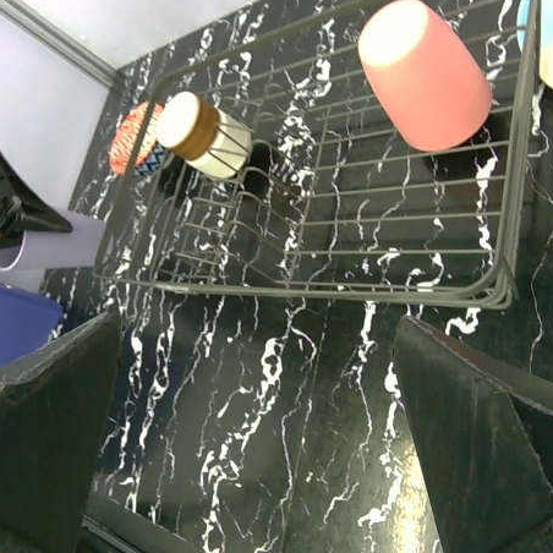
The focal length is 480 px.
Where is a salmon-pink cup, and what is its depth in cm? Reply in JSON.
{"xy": [428, 82], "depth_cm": 33.8}
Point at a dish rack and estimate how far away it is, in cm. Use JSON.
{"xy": [335, 211], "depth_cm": 47.6}
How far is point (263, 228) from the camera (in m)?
0.53
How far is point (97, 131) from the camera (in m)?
0.90
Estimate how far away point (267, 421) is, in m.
0.44
